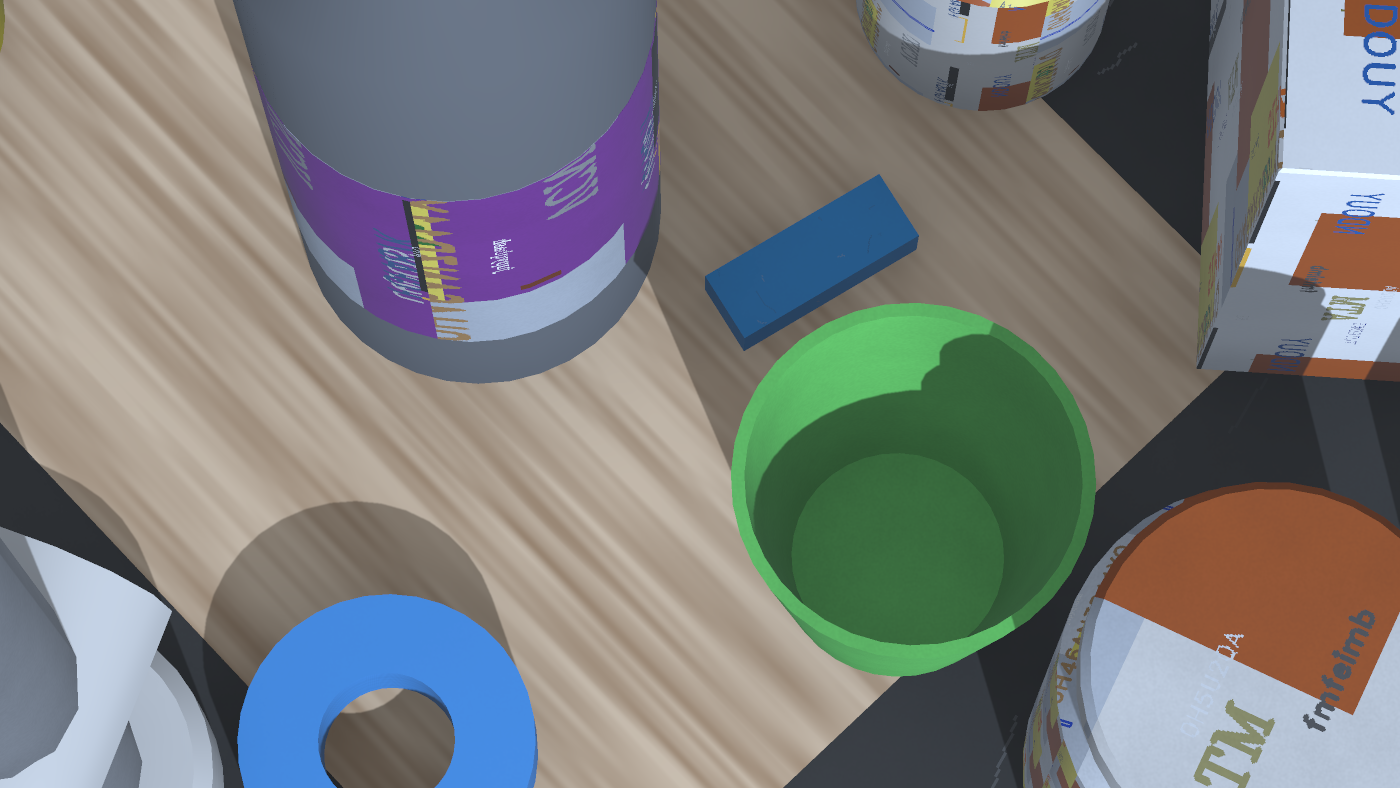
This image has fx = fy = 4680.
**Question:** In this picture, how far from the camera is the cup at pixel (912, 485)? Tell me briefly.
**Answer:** The camera is separated from the cup at pixel (912, 485) by 112.4 cm.

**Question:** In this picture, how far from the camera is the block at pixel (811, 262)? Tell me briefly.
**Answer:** The camera is separated from the block at pixel (811, 262) by 112.9 cm.

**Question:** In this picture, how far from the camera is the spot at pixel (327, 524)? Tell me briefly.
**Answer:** The camera is separated from the spot at pixel (327, 524) by 112.6 cm.

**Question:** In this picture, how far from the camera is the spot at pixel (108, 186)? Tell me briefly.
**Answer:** The camera is separated from the spot at pixel (108, 186) by 114.6 cm.

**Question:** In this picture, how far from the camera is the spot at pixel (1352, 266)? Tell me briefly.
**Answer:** The camera is separated from the spot at pixel (1352, 266) by 104.0 cm.

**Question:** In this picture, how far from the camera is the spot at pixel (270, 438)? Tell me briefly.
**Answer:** The camera is separated from the spot at pixel (270, 438) by 113.1 cm.

